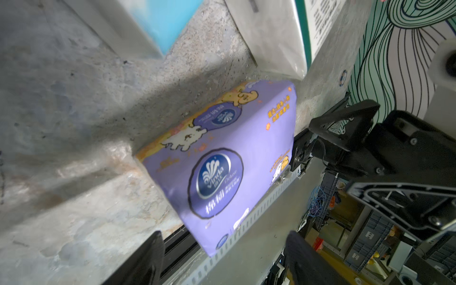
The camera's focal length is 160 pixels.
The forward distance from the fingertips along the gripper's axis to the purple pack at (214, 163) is 2.4 centimeters.
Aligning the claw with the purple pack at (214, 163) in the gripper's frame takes 0.7 centimeters left and 3.2 centimeters up.
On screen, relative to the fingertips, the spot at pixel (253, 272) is lower.
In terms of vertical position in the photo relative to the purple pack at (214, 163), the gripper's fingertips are further down.
